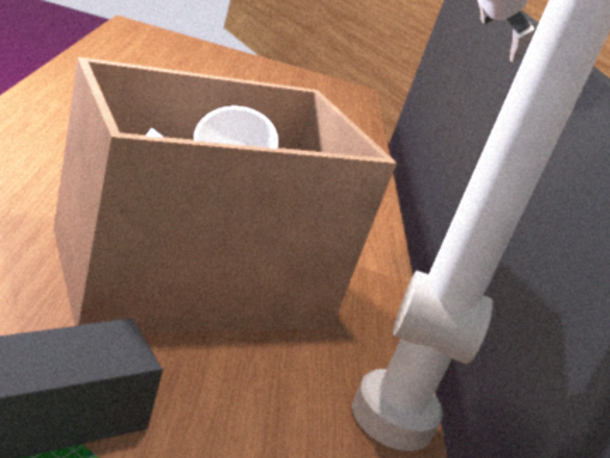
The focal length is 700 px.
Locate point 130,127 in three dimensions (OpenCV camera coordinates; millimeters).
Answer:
(-203, -118, 802)

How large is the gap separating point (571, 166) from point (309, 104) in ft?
1.025

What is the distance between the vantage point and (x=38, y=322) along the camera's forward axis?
69.0 centimetres

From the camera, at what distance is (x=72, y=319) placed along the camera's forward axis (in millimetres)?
710

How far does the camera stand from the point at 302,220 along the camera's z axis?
73.0 centimetres

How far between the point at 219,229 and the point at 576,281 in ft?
1.183

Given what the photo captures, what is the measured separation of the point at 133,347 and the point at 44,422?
94 mm

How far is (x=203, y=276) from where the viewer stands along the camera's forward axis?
718 millimetres

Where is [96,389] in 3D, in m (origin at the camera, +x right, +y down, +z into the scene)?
(-0.167, 0.128, 0.550)

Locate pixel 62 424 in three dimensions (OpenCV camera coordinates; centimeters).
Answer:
(-19.5, 15.7, 55.1)

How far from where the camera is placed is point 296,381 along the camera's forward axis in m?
0.735

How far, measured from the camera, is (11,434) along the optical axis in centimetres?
52.6

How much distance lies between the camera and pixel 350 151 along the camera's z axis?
802 mm

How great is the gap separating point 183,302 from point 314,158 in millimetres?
202

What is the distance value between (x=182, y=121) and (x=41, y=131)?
35.4 cm

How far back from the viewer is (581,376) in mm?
668

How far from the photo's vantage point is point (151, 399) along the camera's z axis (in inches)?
23.36
